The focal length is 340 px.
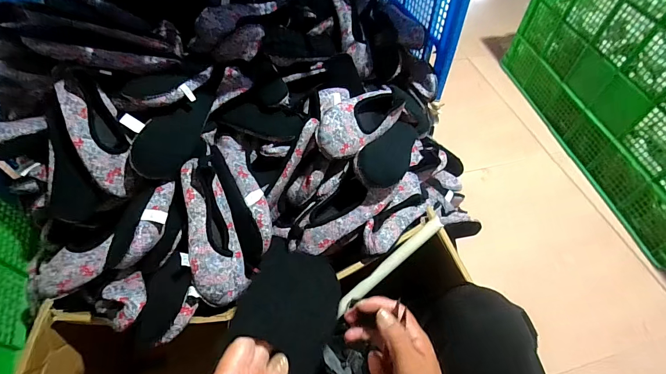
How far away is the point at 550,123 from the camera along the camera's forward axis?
137.6 cm

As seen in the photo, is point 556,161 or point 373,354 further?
point 556,161

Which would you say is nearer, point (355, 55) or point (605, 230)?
point (355, 55)

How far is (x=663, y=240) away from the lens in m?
0.98

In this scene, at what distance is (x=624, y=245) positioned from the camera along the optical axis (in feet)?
3.28

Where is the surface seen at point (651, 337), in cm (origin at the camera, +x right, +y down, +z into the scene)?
(79.5, 37.6, 84.8)

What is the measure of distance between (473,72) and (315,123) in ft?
4.24

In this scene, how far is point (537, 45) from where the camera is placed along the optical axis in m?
1.42

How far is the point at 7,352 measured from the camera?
645 millimetres

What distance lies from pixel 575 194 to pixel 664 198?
0.688 ft

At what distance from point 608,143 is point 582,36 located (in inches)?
16.11

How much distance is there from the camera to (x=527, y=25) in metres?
1.46

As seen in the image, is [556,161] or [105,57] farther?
[556,161]

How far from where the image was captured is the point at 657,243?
994mm

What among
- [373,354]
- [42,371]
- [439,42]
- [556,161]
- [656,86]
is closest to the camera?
[373,354]

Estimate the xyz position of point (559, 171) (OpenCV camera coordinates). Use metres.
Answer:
(0.796, -0.056, 1.194)

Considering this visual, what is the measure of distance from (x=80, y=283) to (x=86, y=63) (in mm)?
419

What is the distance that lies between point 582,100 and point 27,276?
1.70 m

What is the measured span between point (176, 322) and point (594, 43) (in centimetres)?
148.2

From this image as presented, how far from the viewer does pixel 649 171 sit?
101.6 centimetres

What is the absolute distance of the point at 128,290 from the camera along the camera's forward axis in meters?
0.52

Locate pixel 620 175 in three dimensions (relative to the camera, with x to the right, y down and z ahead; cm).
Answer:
(92.5, -3.8, 109.3)

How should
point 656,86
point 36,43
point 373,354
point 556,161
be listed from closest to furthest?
point 373,354
point 36,43
point 656,86
point 556,161
